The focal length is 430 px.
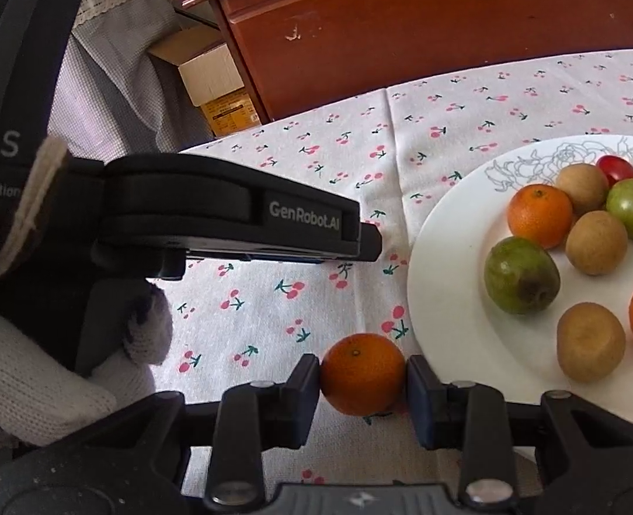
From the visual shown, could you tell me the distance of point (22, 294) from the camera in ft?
0.30

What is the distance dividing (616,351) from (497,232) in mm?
93

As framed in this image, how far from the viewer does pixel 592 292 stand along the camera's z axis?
15.4cm

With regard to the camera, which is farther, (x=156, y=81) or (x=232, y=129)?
(x=232, y=129)

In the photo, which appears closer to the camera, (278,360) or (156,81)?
(278,360)

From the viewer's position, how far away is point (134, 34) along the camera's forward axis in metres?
0.53

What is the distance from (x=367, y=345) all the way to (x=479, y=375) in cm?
4.3

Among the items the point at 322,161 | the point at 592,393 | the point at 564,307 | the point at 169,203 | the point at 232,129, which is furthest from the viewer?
the point at 232,129

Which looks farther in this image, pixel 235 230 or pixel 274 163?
pixel 274 163

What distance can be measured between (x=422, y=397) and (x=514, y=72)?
329mm

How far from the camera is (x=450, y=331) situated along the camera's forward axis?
15.8 cm

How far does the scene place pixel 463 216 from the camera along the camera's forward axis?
205 millimetres

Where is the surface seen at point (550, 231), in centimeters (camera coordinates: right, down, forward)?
(10.0, -1.2, 16.7)

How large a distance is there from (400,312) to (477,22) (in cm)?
30.1

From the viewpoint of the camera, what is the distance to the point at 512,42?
1.119ft

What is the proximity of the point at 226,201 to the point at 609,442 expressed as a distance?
0.311ft

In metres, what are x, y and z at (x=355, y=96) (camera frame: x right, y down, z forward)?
(0.034, -0.148, 0.383)

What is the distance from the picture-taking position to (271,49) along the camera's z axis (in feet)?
1.31

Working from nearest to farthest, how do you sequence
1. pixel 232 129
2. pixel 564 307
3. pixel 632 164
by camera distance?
pixel 564 307
pixel 632 164
pixel 232 129

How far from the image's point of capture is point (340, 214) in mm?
131

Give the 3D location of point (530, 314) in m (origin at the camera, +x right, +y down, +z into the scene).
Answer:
(0.085, 0.023, 0.158)

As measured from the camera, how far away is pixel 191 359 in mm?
220

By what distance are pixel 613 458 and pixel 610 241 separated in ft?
0.40
